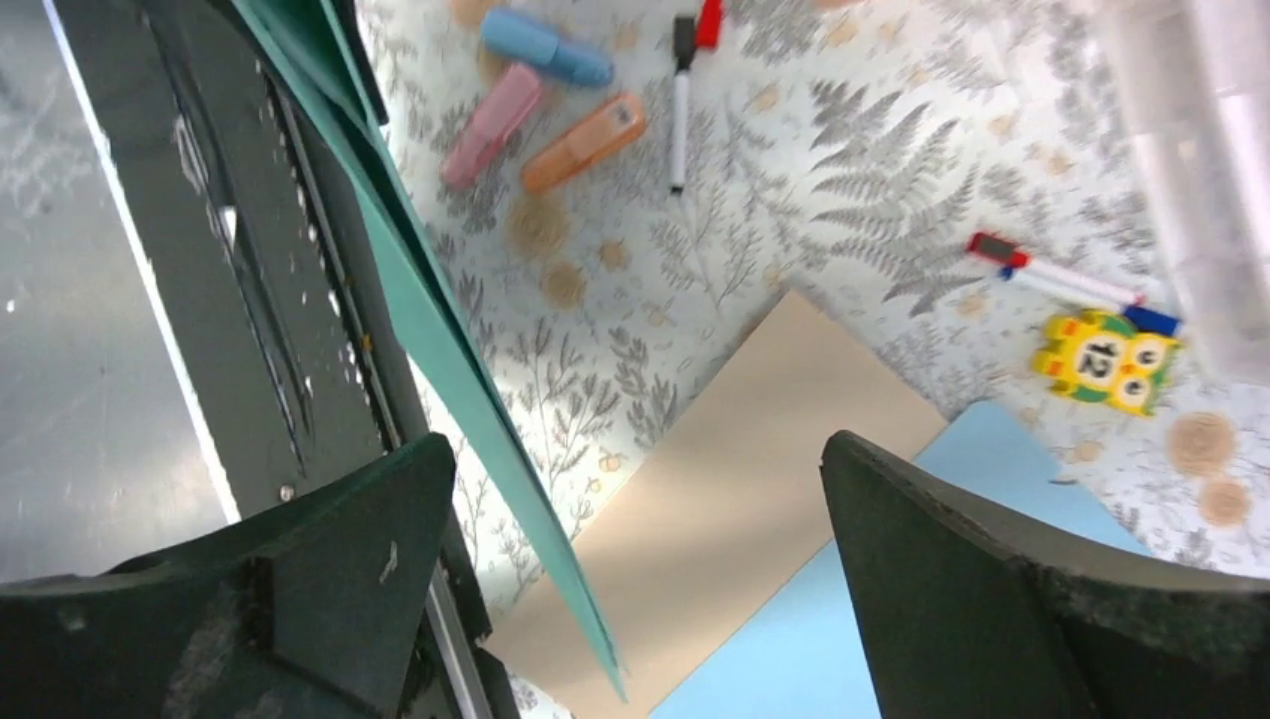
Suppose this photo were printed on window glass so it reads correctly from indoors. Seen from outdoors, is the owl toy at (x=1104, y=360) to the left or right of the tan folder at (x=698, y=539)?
left
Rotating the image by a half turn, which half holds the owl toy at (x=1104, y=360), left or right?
left
